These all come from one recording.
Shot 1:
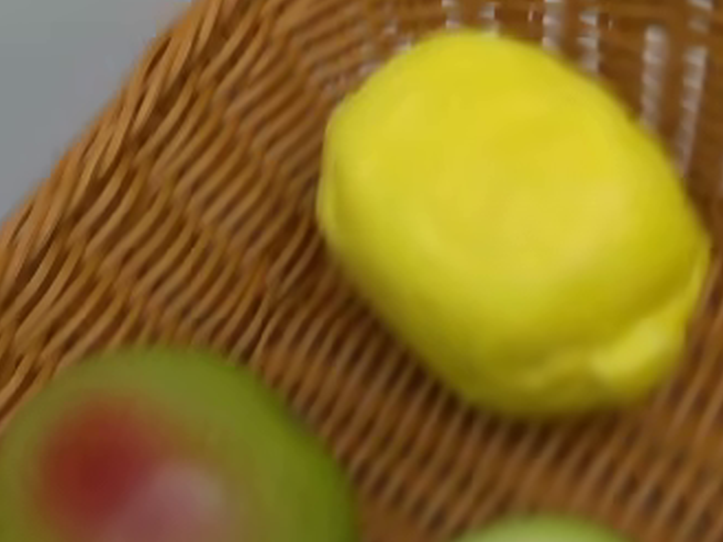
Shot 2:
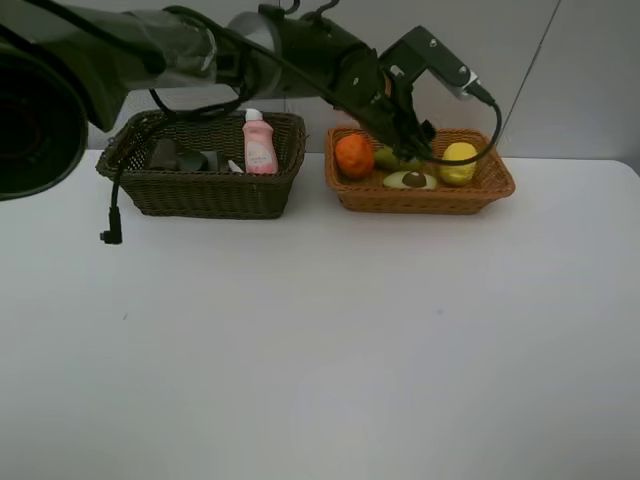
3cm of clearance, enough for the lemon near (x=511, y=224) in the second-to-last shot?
no

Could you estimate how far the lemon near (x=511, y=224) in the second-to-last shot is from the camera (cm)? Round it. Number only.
22

